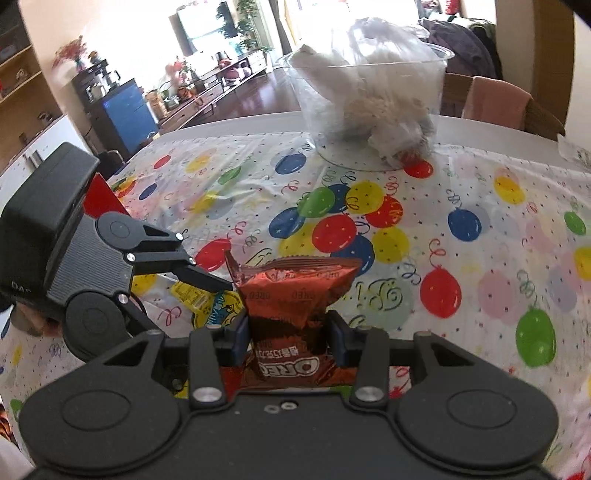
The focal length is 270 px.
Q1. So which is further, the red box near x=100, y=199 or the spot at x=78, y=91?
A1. the spot at x=78, y=91

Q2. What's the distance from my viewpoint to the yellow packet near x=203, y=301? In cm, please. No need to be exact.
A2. 24 cm

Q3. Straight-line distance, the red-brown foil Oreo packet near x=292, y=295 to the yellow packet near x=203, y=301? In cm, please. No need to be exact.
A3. 15 cm

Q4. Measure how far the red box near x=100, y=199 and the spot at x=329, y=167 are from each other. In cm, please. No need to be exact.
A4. 33 cm

